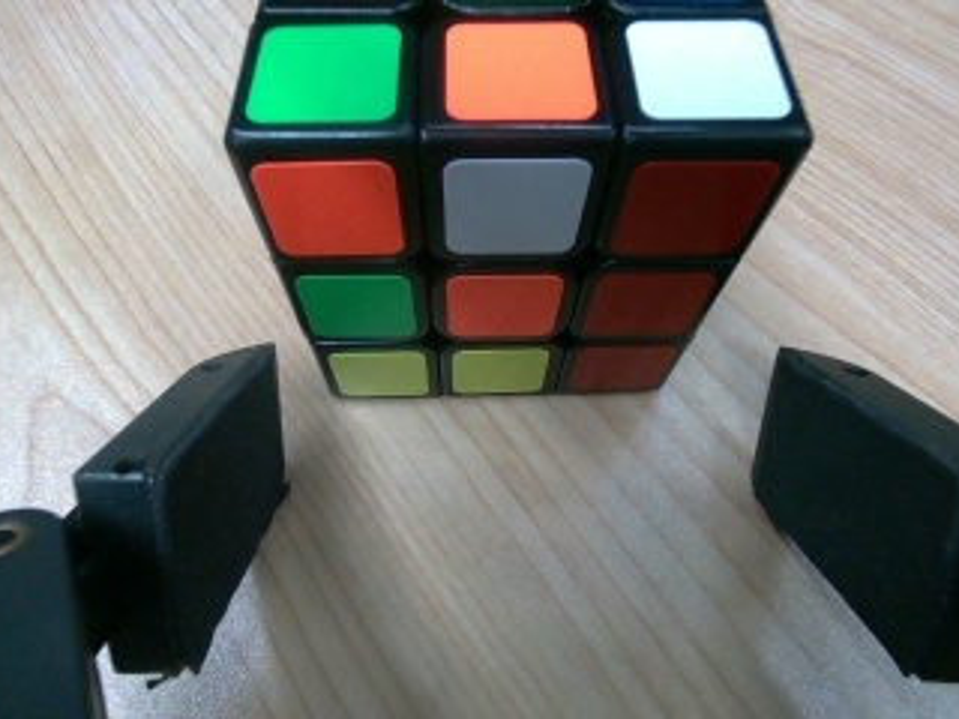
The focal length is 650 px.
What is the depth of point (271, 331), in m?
0.115
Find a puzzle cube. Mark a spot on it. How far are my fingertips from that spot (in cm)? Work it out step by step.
Where the fingertips would meet: at (506, 396), depth ~ 11.2 cm
Puzzle cube: at (513, 160), depth ~ 5.6 cm
Forward = object depth - fingertip depth = 5.6 - 11.2 = -5.6 cm
Right of the fingertips ~ -0.4 cm
Down from the fingertips ~ -2.4 cm
Straight-line distance = sqrt(forward**2 + right**2 + down**2) = sqrt((-5.6)**2 + (-0.4)**2 + (-2.4)**2) = 6.1 cm
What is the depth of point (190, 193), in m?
0.131
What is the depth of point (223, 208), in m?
0.129
